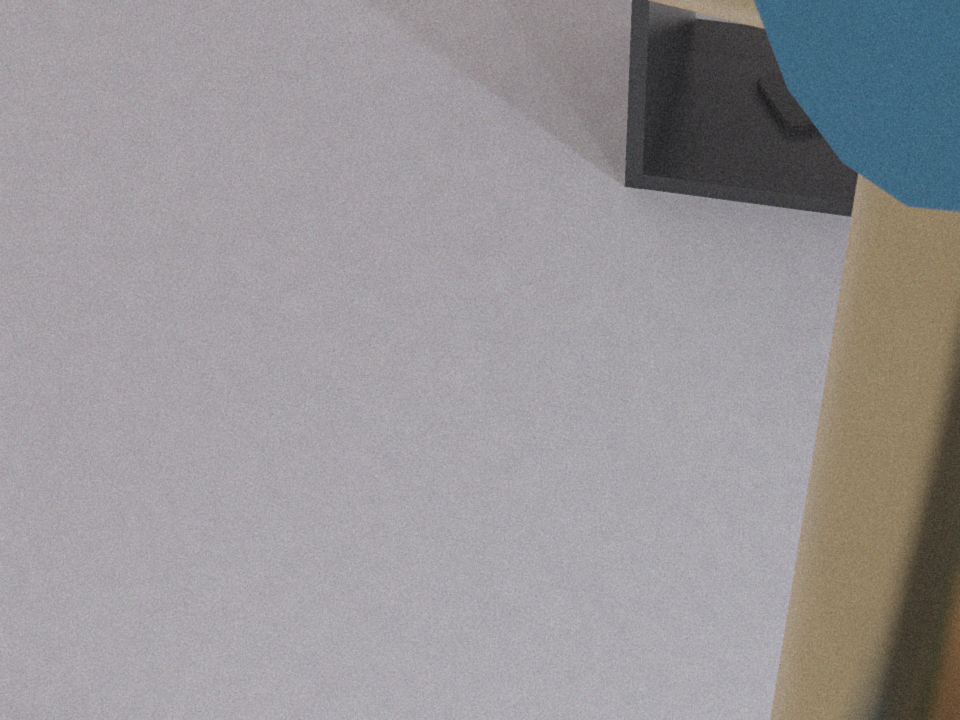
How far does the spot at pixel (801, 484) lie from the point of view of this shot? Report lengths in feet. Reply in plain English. It's about 8.5 ft away.
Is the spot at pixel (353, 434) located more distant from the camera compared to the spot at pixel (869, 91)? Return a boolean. True
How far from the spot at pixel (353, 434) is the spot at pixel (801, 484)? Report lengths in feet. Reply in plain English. That's roughly 1.0 ft.
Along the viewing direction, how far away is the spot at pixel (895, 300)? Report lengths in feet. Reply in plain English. 2.8 ft or so.
